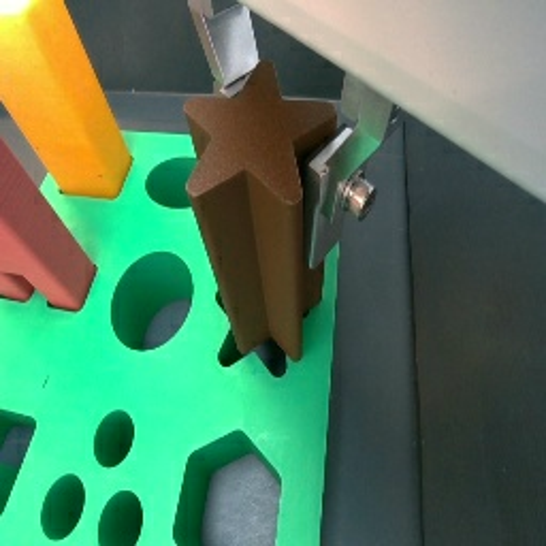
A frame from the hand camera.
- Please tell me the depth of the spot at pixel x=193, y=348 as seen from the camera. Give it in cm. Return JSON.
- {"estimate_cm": 19.1}
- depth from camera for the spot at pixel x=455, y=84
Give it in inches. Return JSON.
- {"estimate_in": 2.6}
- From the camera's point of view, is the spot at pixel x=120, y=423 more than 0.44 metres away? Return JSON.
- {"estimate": false}
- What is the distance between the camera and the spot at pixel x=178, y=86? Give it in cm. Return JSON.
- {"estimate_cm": 36.1}
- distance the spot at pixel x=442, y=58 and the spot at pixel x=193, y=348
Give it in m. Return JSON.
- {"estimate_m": 0.161}
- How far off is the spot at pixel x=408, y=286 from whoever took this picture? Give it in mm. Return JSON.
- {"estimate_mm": 250}
